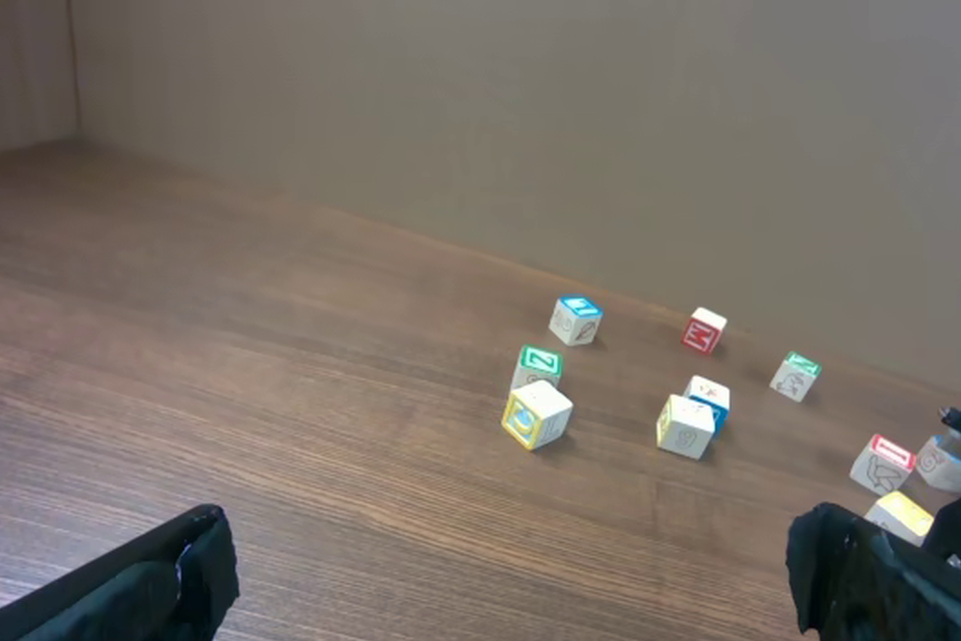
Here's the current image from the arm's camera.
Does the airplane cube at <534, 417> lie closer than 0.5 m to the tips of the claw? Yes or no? yes
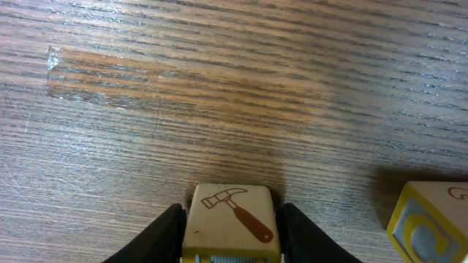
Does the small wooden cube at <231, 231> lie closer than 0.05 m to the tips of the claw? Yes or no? yes
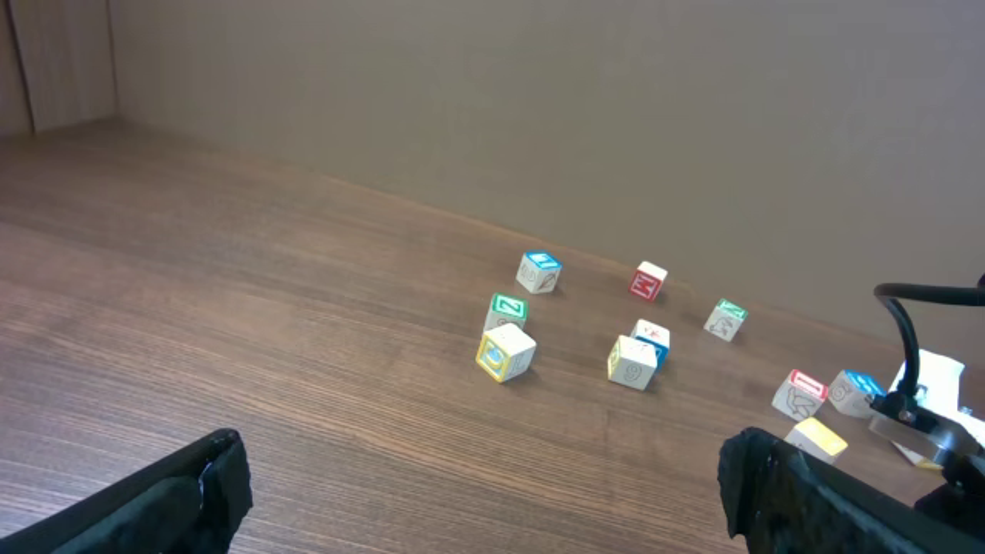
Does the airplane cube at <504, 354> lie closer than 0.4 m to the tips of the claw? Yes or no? yes
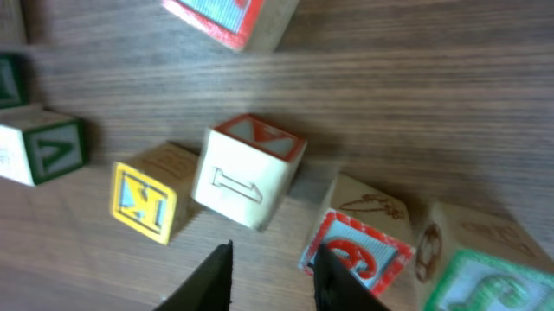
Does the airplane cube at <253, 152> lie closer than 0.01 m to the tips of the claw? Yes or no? no
